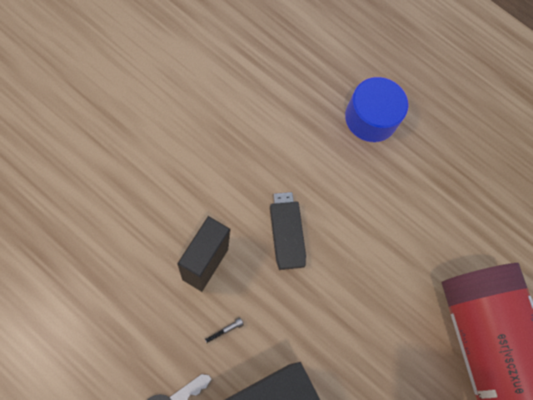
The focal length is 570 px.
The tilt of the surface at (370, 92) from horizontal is 0 deg.
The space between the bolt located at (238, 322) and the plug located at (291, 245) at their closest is 4 cm.
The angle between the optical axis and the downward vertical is 19 deg.
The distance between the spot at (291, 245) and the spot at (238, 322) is 6 cm.
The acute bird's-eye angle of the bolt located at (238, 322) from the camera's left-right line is 29 deg.
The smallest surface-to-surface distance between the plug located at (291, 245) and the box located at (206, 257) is 3 cm.
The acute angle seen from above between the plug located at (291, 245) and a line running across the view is 83 deg.
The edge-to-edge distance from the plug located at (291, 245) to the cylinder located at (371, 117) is 6 cm.
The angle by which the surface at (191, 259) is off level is 0 deg.
